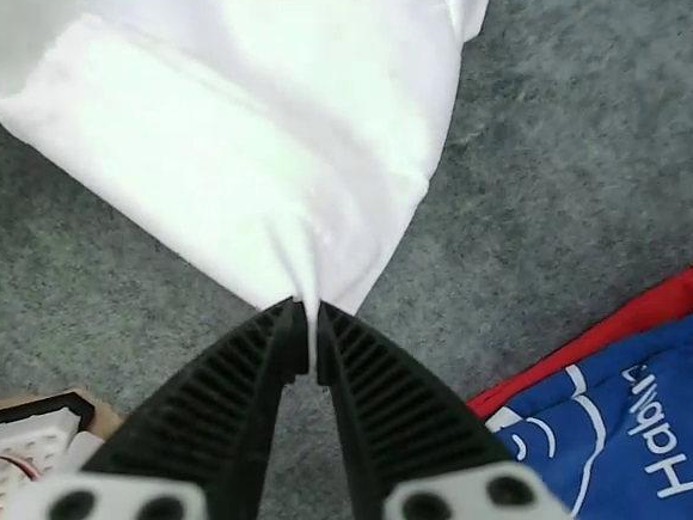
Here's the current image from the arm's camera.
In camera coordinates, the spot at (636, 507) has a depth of 0.276 m.
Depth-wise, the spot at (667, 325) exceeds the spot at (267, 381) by 0.153 m.
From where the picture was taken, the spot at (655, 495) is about 0.274 m away.
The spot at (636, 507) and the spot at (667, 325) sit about 0.094 m from each other.
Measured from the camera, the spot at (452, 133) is 0.242 m away.
